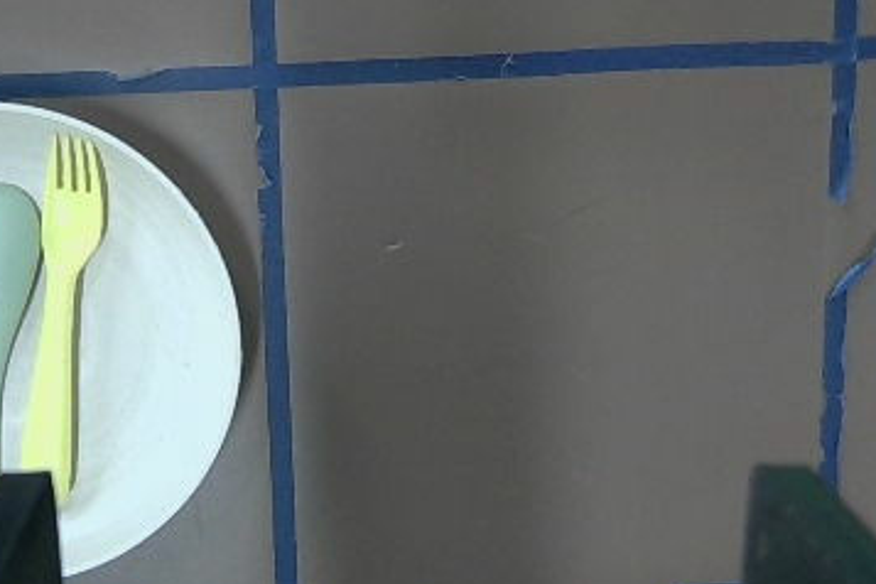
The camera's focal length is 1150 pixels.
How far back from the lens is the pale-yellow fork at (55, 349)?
47.0 centimetres

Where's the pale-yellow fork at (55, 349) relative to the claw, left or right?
left

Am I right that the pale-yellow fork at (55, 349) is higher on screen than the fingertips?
yes

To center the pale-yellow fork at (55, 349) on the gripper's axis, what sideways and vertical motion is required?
12.6 centimetres left and 7.7 centimetres down

